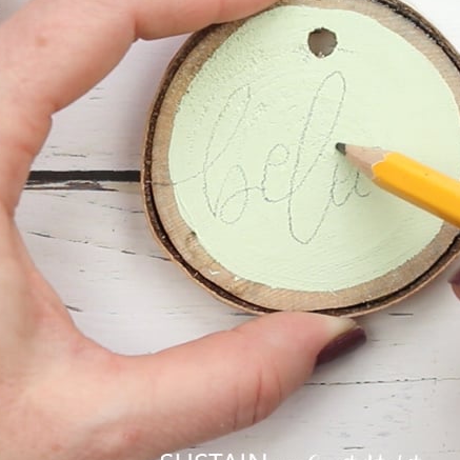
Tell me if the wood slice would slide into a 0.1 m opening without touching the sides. yes
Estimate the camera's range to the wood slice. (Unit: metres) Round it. 0.25 m
